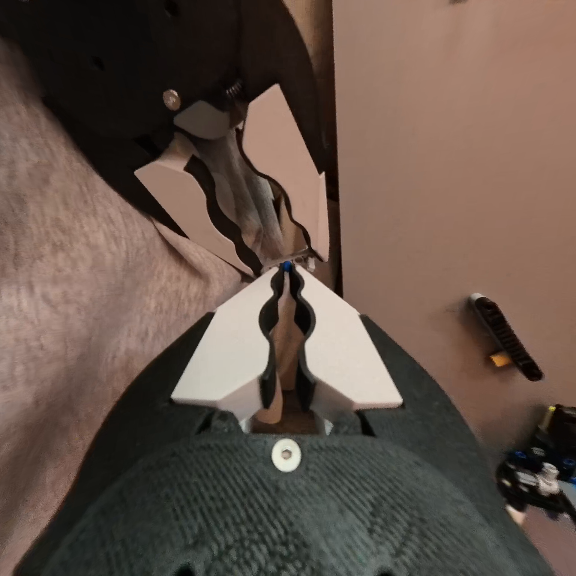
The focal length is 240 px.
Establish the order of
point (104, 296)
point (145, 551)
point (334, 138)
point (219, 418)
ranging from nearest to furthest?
point (145, 551) < point (219, 418) < point (104, 296) < point (334, 138)

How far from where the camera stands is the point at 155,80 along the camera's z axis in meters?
0.084

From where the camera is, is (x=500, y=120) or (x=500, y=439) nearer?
(x=500, y=120)

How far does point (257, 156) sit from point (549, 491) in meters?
0.227

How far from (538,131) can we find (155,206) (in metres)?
0.198

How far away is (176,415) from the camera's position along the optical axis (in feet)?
0.198

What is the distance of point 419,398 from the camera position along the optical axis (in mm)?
65

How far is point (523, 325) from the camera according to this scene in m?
0.148

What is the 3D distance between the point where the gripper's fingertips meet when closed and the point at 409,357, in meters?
0.093

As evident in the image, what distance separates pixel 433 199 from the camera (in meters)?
0.145

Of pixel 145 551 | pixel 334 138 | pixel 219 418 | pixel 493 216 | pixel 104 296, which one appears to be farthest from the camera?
pixel 334 138

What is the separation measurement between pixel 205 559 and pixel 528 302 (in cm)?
19.1

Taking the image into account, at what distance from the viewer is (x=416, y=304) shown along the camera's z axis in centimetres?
16.3

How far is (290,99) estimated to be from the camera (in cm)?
9.4

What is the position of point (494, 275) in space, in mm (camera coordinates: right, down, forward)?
(124, -7, 146)

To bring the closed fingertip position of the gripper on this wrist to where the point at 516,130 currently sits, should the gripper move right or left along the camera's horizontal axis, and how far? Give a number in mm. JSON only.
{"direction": "right", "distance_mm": 119}

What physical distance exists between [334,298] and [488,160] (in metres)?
0.121

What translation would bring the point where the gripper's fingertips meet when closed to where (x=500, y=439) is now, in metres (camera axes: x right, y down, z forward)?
(0.148, 0.120, 0.016)

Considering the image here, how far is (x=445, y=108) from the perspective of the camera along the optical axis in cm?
13.2

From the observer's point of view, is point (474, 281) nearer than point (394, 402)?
No

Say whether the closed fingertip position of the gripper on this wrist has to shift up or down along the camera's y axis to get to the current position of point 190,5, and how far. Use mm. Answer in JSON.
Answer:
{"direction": "up", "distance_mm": 70}

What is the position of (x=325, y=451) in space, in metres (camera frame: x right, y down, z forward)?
(0.008, 0.034, 0.051)

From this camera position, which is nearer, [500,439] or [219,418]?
[219,418]

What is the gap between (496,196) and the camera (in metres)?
0.135

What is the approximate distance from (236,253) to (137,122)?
7.3 centimetres

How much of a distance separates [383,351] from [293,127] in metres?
0.094

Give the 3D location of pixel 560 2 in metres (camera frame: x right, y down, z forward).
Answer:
(0.124, -0.131, 0.110)
